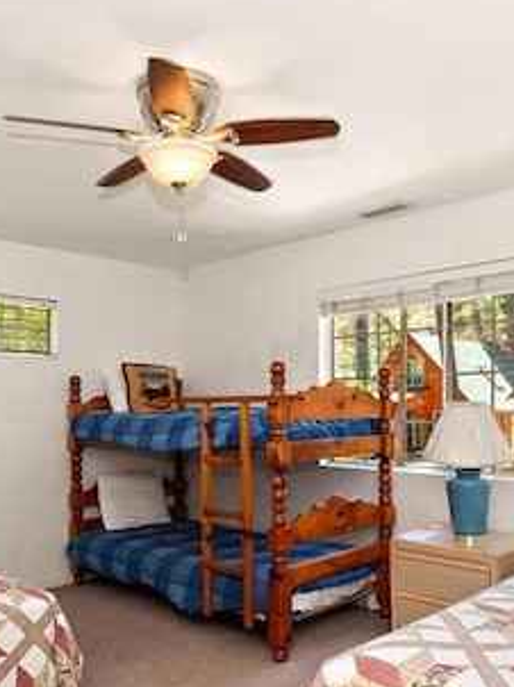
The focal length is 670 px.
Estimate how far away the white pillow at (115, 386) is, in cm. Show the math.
Endpoints: (110, 366), (120, 412)
Real size ~ 31.6 cm
Apparent size = sqrt((120 - 110)**2 + (412 - 366)**2) = 47 px
Depth = focal length * real size / apparent size = 670 * 31.6 / 47 = 450.5 cm
